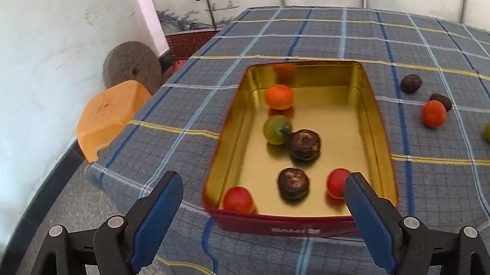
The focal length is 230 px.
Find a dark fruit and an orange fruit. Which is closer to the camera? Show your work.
Dark fruit: at (294, 182), depth ≈ 22.6 cm
Orange fruit: at (432, 112), depth ≈ 25.1 cm
Comparison: 22.6 < 25.1
Answer: dark fruit
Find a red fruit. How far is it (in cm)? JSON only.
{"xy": [336, 181], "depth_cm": 21.6}
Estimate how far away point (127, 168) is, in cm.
29.8
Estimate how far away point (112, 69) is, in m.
1.287
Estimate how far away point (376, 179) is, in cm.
22.8
